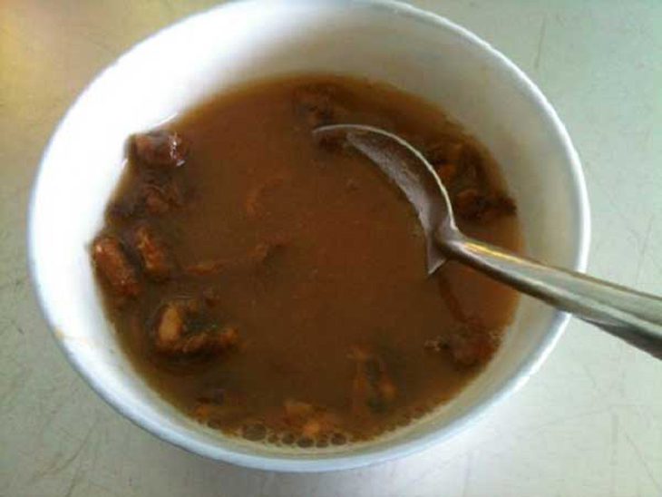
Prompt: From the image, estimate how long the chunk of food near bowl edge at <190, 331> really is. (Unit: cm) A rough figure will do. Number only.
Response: 2

